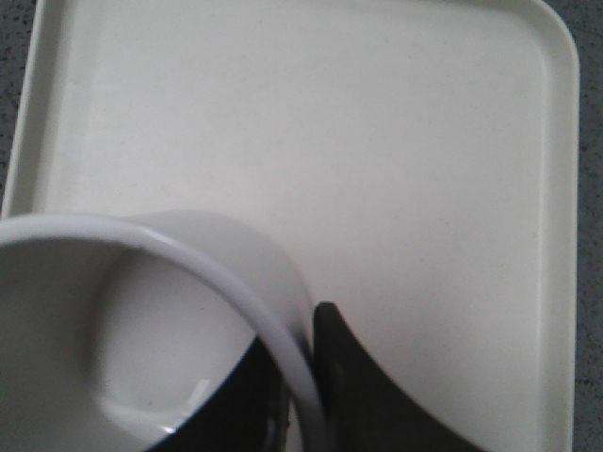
camera-to-surface at (461, 308) distance - 19.6 centimetres.
distance camera to the surface at (99, 55) - 18.7 centimetres.
straight-line distance the surface at (366, 164) to the surface at (334, 170) - 1.5 centimetres.
direct distance the surface at (253, 96)–the surface at (99, 55) - 6.3 centimetres.
the surface at (36, 63) depth - 17.4 centimetres.
depth reading for the surface at (366, 164) - 19.7 centimetres.
the surface at (171, 34) distance from viewpoint - 19.1 centimetres.
